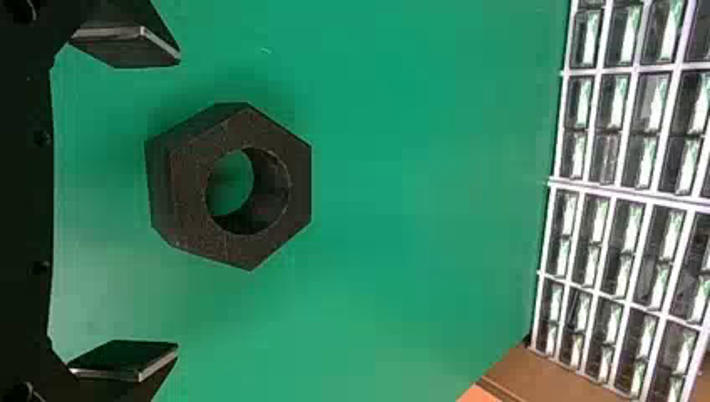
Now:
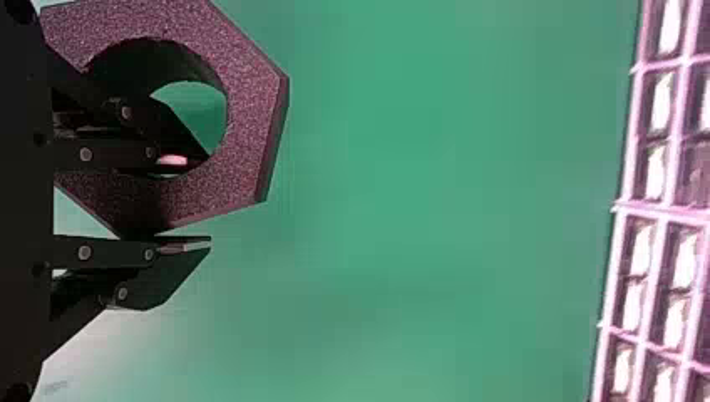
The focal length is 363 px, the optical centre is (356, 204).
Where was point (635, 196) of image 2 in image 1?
[563, 174]
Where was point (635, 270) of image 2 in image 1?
[564, 231]
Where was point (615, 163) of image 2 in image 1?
[549, 149]
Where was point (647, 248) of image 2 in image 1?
[572, 214]
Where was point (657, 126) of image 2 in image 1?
[580, 121]
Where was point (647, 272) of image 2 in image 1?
[572, 232]
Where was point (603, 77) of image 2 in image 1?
[542, 83]
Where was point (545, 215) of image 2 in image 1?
[504, 199]
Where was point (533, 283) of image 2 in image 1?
[497, 253]
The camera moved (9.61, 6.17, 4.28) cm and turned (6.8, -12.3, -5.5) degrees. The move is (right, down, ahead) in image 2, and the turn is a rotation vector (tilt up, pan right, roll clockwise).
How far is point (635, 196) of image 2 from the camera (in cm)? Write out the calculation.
Match in image 1: (563, 174)
Lens distortion: small
Without the rotation = (563, 174) rotated by (-6.8, 12.3, 5.5) degrees = (683, 243)
Parallax in x = 683 - 635 = 48 px
Pixels from centre = 683 - 356 = 327 px
Depth = (focal length × move right - pixels from centre × move ahead) / parallax = (363 × 9.61 - 327 × 4.28) / 48 = (3488.43 - 1399.56) / 48 = 2088.87 / 48 = 43.5 cm
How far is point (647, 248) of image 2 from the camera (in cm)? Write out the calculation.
Match in image 1: (572, 214)
Lens distortion: small
Without the rotation = (572, 214) rotated by (-6.8, 12.3, 5.5) degrees = (695, 292)
Parallax in x = 695 - 647 = 48 px
Pixels from centre = 695 - 356 = 339 px
Depth = (focal length × move right - pixels from centre × move ahead) / parallax = (363 × 9.61 - 339 × 4.28) / 48 = (3488.43 - 1450.92) / 48 = 2037.51 / 48 = 42.4 cm
